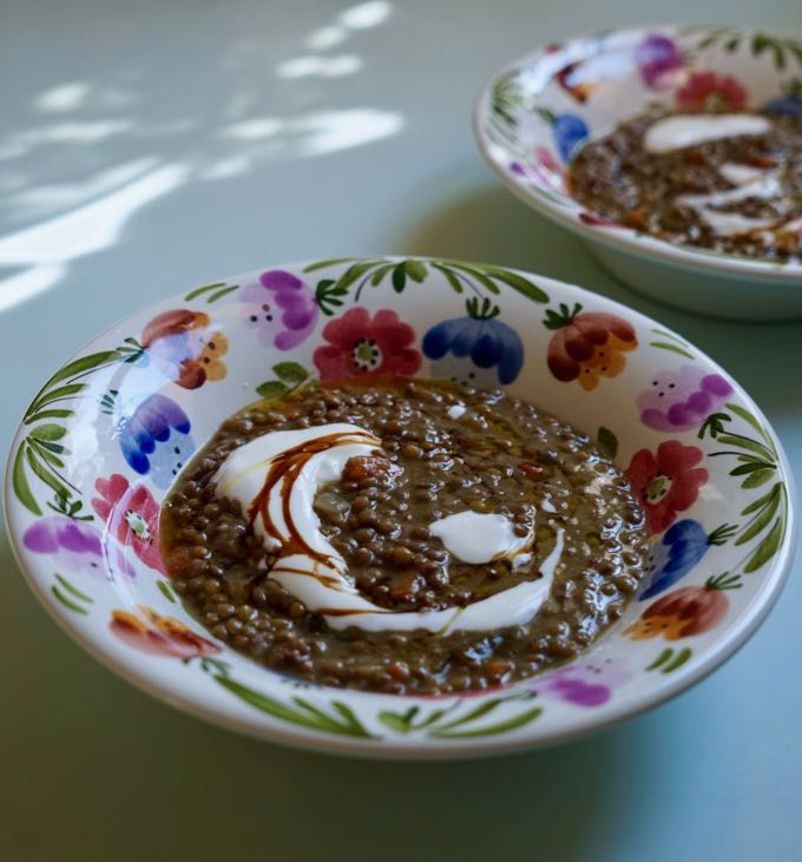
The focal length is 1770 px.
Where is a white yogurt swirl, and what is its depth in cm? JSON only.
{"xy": [324, 570], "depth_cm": 48.9}
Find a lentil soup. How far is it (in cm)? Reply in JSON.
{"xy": [402, 538], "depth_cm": 50.3}
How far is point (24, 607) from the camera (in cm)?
51.6
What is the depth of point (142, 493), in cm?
51.5
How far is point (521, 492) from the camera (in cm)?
52.5
